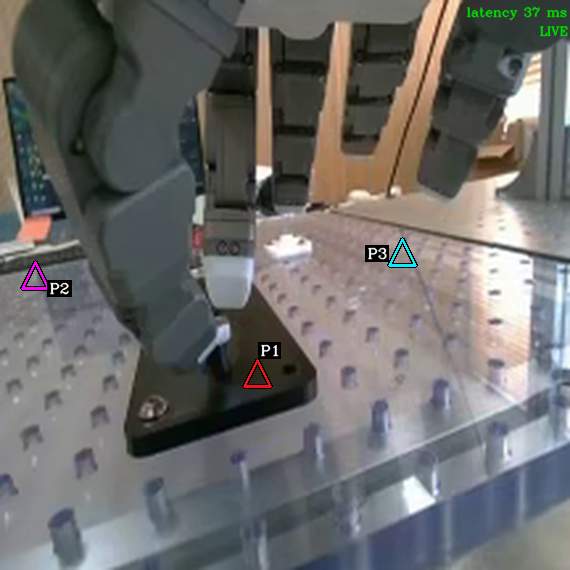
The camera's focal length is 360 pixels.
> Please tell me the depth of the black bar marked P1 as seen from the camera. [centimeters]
14.1
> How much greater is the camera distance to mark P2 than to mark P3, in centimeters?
14.6
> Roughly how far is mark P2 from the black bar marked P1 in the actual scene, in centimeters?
42.5
